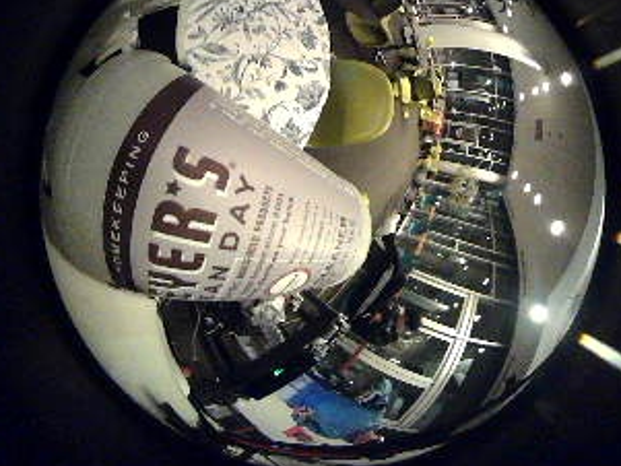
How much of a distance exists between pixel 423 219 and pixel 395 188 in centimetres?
142.5

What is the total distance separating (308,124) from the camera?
370 millimetres

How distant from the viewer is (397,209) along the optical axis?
154.54 inches

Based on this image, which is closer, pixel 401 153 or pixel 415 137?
pixel 401 153

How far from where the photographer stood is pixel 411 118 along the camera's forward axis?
2641 mm

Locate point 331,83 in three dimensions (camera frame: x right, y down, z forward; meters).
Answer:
(0.093, -0.726, 0.531)

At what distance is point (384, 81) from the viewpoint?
1.415 feet

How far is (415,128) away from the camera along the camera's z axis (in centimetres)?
303.7

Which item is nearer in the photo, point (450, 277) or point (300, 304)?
point (300, 304)

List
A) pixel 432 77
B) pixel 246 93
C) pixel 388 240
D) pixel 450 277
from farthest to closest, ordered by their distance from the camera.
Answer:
1. pixel 450 277
2. pixel 432 77
3. pixel 388 240
4. pixel 246 93

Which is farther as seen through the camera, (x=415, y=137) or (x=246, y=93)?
(x=415, y=137)

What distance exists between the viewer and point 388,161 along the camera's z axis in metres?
2.583

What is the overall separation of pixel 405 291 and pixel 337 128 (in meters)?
4.608

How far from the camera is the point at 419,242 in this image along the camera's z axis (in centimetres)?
341.2

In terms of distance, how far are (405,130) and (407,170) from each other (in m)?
1.136

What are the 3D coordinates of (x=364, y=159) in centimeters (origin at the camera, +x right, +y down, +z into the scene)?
(79.4, -104.7, 202.0)

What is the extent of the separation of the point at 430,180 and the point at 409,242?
2.442 meters

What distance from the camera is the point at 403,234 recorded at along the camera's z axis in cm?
376.4

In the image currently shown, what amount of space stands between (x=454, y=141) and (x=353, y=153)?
425.7 centimetres

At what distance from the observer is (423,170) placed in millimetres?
4230

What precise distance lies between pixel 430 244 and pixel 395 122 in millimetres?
3127

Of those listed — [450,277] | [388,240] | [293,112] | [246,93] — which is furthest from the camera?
[450,277]

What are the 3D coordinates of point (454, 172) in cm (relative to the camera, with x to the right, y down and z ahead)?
(448.9, -155.7, 335.1)
